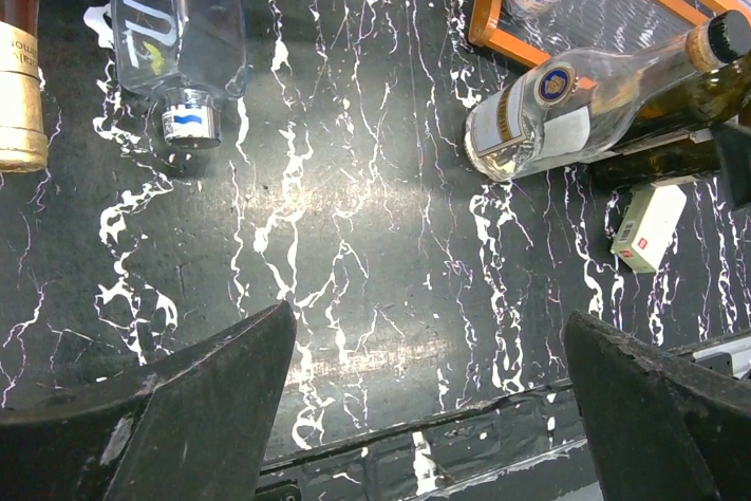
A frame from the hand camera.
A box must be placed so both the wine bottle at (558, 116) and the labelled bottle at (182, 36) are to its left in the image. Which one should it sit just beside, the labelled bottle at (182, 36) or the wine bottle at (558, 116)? the wine bottle
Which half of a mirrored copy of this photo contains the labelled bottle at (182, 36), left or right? right
